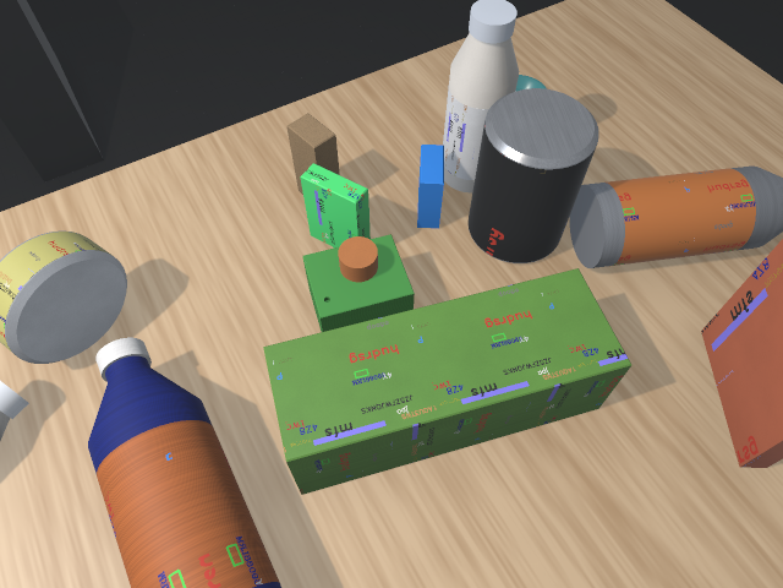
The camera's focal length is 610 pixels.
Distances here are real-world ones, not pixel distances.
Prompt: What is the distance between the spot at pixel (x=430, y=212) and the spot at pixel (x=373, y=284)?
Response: Around 10 centimeters

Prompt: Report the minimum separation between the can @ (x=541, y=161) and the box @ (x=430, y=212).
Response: Around 2 centimeters

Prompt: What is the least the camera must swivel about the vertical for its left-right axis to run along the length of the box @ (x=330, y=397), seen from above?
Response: Around 16 deg

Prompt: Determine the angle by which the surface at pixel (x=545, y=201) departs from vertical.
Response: Around 0 deg

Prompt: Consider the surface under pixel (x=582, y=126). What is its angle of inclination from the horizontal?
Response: Around 0 deg

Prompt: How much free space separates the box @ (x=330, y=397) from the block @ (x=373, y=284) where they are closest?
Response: Around 2 centimeters

